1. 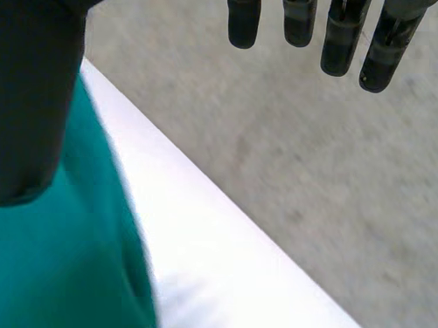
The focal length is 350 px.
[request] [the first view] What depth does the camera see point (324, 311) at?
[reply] Around 61 cm
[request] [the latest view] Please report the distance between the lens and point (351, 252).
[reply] Around 65 cm
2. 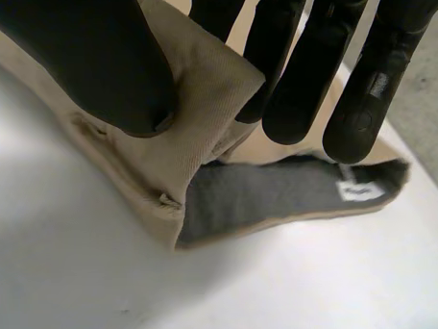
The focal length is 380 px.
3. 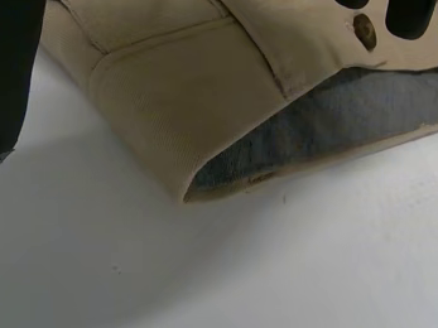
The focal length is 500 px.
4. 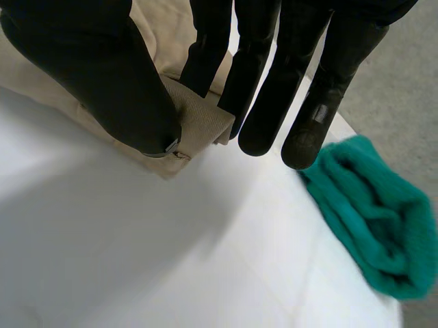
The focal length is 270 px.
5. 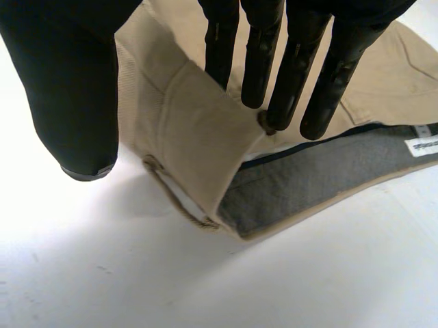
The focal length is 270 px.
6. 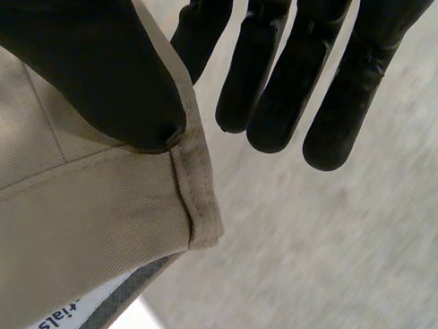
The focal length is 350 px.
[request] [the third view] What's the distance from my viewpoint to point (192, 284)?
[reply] Around 15 cm
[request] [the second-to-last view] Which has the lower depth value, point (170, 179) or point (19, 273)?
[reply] Point (19, 273)
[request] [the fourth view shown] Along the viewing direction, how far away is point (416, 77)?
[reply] Around 53 cm
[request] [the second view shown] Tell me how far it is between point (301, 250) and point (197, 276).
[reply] Around 9 cm
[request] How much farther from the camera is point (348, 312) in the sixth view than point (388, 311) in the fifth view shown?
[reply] 39 cm
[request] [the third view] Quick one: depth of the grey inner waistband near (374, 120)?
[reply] Around 22 cm
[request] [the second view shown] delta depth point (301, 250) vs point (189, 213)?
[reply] Around 4 cm
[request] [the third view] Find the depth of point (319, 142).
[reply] Around 20 cm
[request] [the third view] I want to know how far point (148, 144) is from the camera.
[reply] Around 15 cm
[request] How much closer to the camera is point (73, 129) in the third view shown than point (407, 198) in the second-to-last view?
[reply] 6 cm
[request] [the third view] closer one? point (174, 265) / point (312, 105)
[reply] Point (174, 265)
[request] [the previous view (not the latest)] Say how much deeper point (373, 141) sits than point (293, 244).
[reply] Around 7 cm
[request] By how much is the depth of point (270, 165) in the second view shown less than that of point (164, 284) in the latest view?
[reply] 40 cm
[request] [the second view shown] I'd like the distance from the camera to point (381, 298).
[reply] Around 26 cm
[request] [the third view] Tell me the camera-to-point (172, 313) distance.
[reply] Around 14 cm
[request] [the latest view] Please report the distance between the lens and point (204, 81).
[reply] Around 71 cm
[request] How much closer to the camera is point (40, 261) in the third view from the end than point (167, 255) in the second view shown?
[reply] 5 cm
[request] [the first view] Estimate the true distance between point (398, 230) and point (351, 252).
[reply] Around 10 cm
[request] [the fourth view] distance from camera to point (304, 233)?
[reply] Around 25 cm
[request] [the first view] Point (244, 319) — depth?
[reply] Around 45 cm
